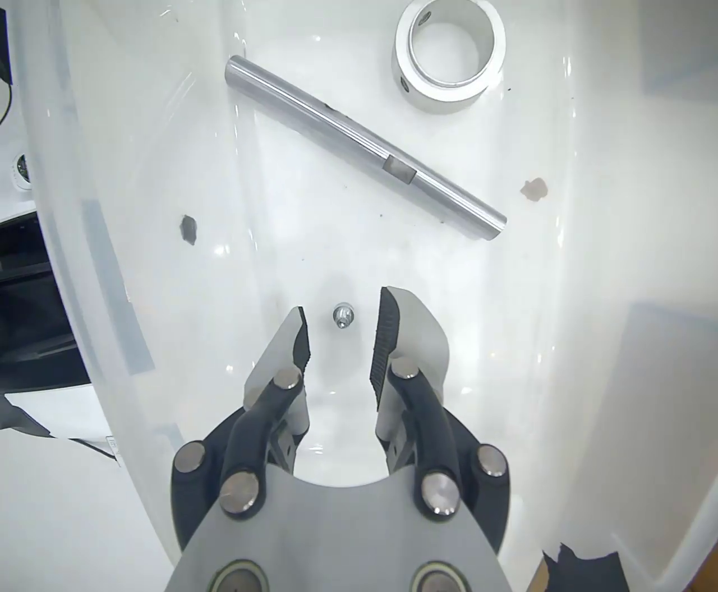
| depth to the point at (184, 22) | 5 in |
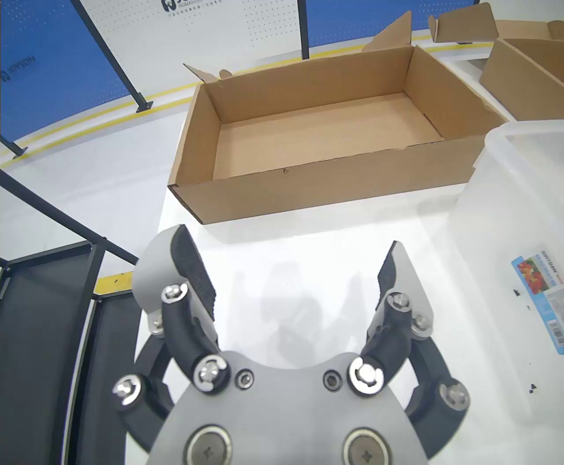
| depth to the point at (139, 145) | 52 in |
